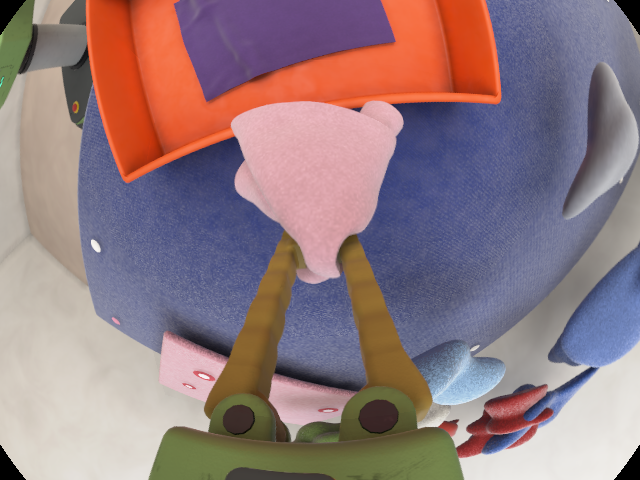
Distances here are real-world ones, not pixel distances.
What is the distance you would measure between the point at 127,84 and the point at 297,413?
152.1cm

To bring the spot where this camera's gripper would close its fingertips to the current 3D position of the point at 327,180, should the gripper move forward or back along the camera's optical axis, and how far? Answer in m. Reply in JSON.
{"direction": "back", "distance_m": 0.052}

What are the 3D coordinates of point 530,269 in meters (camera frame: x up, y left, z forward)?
(-0.112, -0.801, 0.604)

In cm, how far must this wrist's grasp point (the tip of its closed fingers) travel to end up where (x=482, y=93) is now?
35.0

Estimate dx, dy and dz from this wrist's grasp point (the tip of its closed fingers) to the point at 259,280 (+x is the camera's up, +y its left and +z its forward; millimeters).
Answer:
(-113, 159, 410)

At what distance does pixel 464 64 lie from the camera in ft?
0.83

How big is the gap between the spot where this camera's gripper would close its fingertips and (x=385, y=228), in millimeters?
361

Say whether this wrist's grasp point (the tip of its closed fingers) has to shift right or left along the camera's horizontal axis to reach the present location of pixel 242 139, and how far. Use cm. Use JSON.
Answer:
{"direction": "left", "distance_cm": 5.2}

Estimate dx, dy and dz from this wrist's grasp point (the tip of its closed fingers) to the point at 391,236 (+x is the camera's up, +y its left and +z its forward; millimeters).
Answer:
(2, -167, 340)

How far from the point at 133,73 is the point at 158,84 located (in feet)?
0.22

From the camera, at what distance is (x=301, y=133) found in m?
0.13

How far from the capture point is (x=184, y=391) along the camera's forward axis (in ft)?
3.11

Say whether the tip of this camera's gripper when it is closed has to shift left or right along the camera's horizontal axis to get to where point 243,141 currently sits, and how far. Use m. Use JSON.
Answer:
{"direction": "left", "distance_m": 0.051}

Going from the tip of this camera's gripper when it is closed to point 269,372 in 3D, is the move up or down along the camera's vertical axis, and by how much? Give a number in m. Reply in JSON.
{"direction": "down", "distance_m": 0.053}

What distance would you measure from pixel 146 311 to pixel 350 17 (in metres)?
1.08

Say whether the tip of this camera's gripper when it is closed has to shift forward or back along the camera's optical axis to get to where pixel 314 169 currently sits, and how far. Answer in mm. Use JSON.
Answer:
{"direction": "back", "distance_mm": 52}

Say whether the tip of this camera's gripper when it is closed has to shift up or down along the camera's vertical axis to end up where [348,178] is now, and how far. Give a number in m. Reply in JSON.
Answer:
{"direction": "up", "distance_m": 0.028}

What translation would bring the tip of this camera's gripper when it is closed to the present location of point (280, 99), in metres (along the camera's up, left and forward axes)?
(0.237, 0.068, 0.168)

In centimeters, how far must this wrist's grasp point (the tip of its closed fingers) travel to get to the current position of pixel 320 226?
5.5

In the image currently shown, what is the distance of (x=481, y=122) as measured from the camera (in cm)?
35.7
